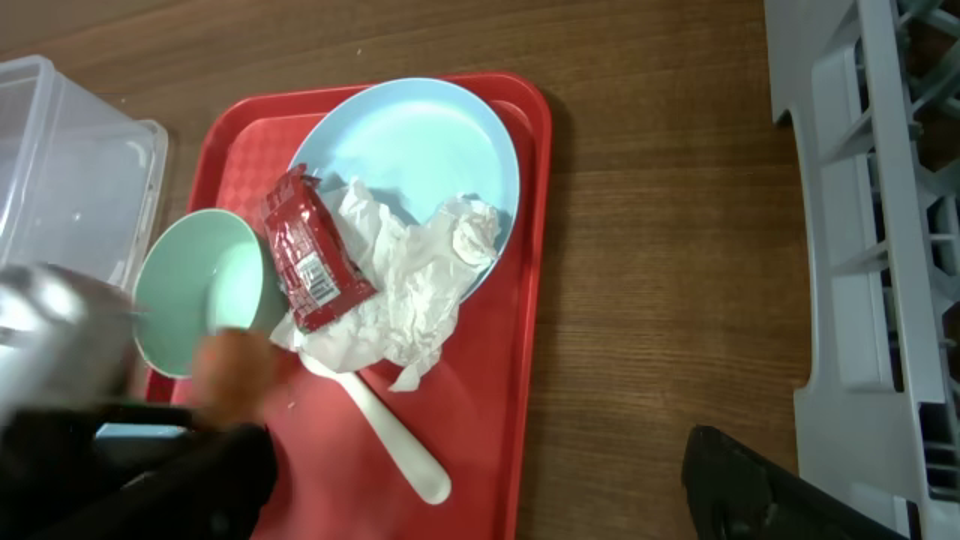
Distance, the pale blue plate at pixel column 407, row 137 to the red wrapper at pixel column 312, row 255, in mm? 114 mm
More than 100 mm wide: is that true of the red wrapper? no
Depth of the red wrapper from the viewer, in mm? 313 mm
Estimate the distance between the camera and the pale blue plate. Measure in mm. 359 mm
